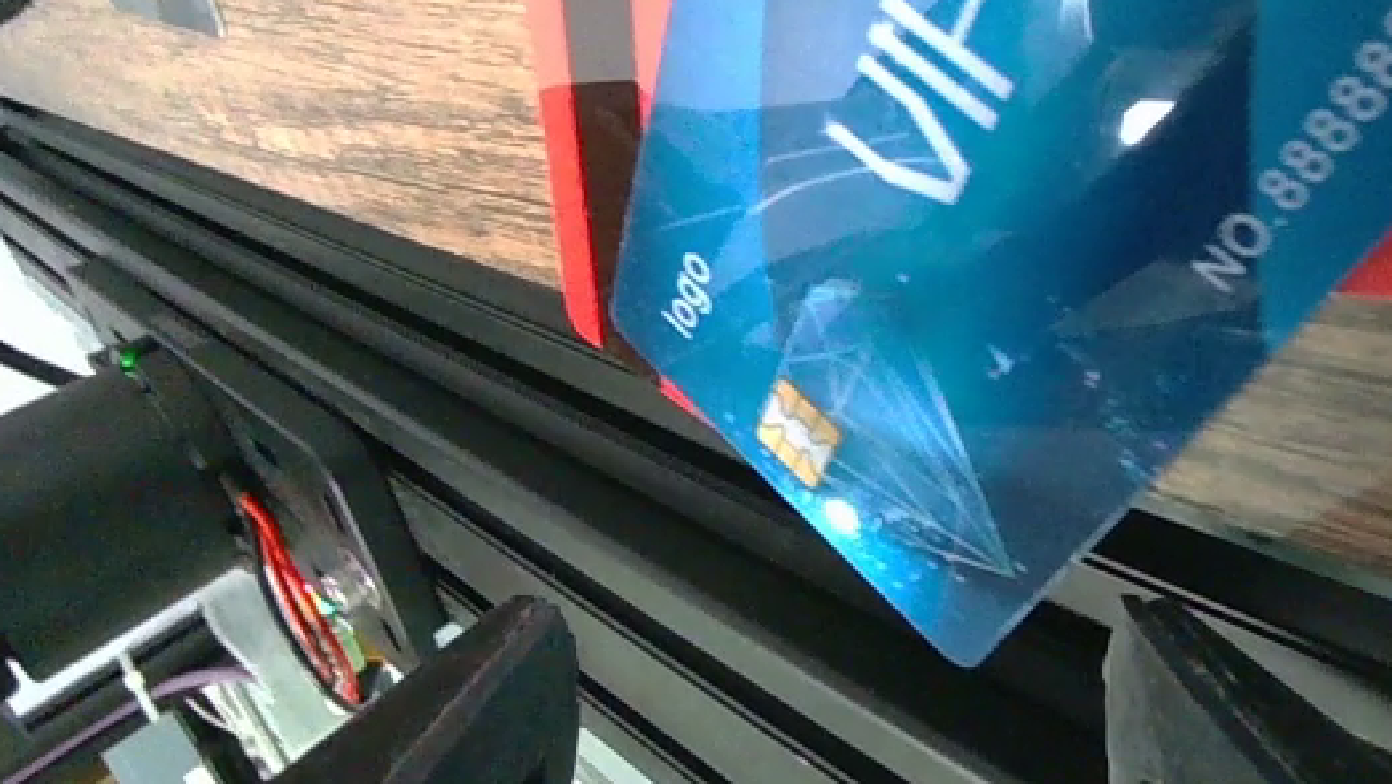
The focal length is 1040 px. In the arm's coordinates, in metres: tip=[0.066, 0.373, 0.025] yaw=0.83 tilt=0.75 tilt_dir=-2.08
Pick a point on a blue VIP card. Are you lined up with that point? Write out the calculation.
Blue VIP card: pixel (1045, 131)
Where the gripper would land if it went straight down: (913, 598)
Gap right in the picture ≈ 0.008 m
Gap up in the picture ≈ 0.052 m
Picture right, in the arm's axes = (cos(yaw), sin(yaw)) = (cos(0.83), sin(0.83)) = (0.675, 0.738)
Picture up, in the arm's axes = (-sin(yaw), cos(yaw)) = (-0.738, 0.675)
Move = gap right × picture right + gap up × picture up = 0.008 × (0.675, 0.738) + 0.052 × (-0.738, 0.675) = (-0.033, 0.041) m
New position = tip + move = (0.066, 0.373) + (-0.033, 0.041) = (0.033, 0.414) m
Length of the move = √((-0.033)² + 0.041²) = 0.053 m
Lined up (within 0.02 m)? 0.053 ≥ 0.02, so no
